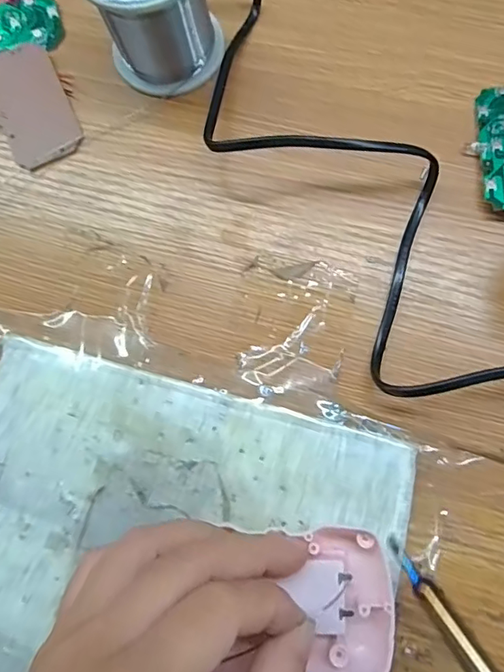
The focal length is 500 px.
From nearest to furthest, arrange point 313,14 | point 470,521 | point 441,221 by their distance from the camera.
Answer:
point 470,521
point 441,221
point 313,14

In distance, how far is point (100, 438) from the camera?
0.24m

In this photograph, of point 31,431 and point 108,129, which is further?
point 108,129

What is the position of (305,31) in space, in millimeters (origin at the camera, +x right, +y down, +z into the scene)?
(31, -176, 269)

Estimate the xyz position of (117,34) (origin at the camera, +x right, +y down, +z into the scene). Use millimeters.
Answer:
(-69, -156, 248)

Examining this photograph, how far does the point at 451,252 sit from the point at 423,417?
82 mm

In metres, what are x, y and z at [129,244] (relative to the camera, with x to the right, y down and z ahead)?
(-0.062, -0.048, 0.257)

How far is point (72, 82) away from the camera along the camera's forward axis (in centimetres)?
27.6

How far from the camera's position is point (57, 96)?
0.27 metres

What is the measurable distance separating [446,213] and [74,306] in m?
0.19

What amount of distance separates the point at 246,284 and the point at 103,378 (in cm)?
8.0

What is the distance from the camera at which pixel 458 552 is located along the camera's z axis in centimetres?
22.1

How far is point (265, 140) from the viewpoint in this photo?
228 mm

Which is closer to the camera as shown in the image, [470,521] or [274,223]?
[470,521]

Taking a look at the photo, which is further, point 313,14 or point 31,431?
point 313,14

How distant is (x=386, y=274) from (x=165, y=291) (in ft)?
0.36

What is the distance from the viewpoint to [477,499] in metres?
0.22

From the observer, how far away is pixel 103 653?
0.15 metres

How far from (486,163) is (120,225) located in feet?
0.63

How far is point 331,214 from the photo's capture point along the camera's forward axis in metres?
0.25

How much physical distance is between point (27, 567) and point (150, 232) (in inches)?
6.27

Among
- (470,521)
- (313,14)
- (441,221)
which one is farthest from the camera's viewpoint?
(313,14)

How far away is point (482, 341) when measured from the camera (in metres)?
0.23
